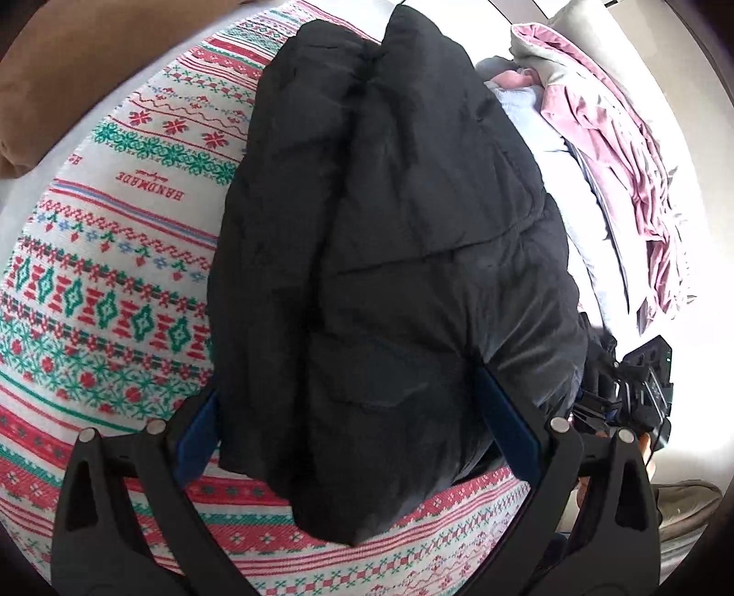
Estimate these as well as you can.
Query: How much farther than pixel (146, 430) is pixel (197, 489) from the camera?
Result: 23 mm
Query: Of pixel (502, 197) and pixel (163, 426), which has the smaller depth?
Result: pixel (163, 426)
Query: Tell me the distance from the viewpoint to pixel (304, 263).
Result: 95 mm
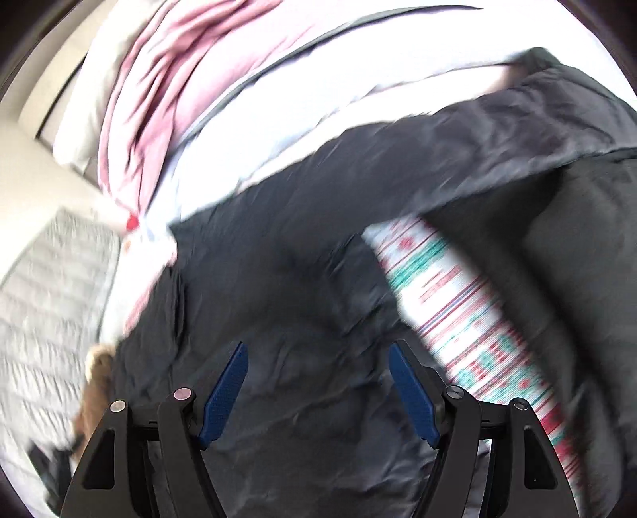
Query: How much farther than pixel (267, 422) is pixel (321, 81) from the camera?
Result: 67 mm
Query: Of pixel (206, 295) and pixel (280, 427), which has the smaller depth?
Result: pixel (280, 427)
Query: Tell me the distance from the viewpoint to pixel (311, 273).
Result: 225 mm
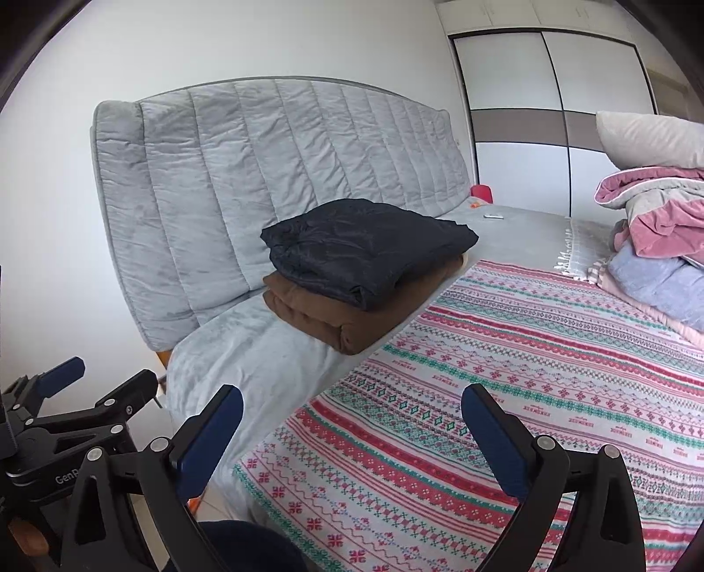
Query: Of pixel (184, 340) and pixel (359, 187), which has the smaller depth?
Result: pixel (184, 340)
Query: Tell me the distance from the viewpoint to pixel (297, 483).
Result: 247 mm
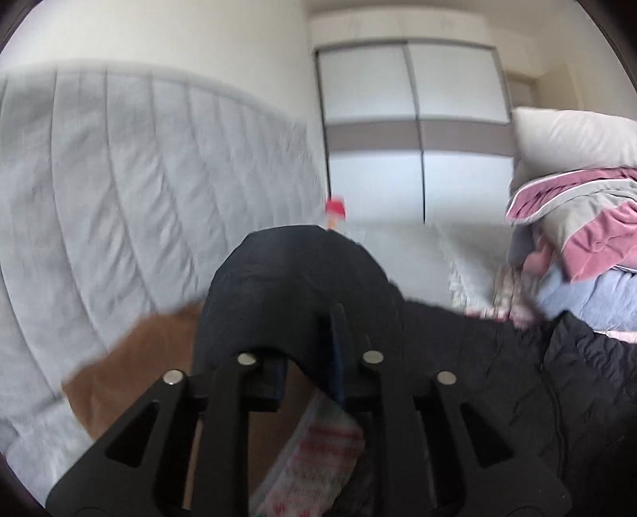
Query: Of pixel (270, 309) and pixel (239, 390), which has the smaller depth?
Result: pixel (239, 390)
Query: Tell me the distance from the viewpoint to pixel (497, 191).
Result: 1585 mm
